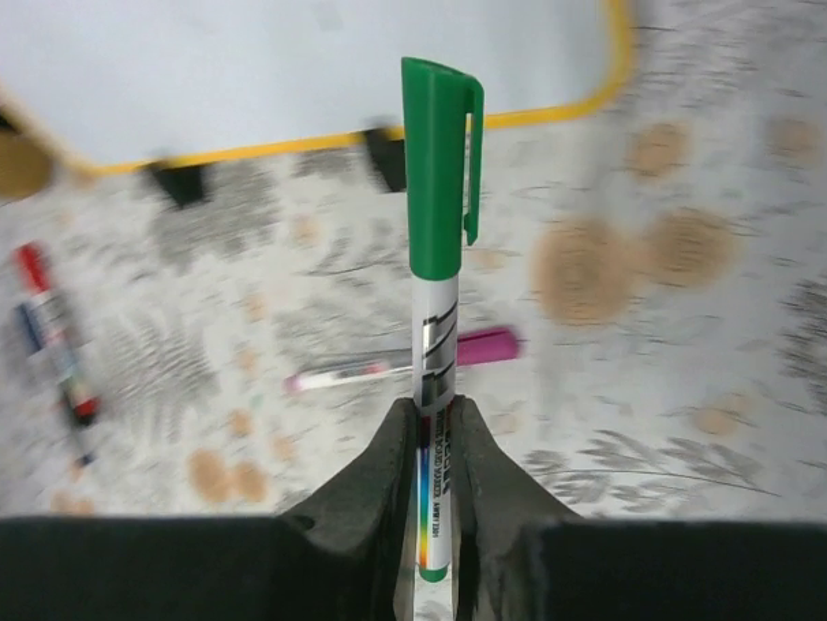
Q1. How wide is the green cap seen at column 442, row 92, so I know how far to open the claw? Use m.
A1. 0.014 m

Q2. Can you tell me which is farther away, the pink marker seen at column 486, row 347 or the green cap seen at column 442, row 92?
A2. the pink marker

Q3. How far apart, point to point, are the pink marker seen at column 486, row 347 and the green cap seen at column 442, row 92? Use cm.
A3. 17.1 cm

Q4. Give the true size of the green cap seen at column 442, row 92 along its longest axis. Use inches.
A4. 1.6 in

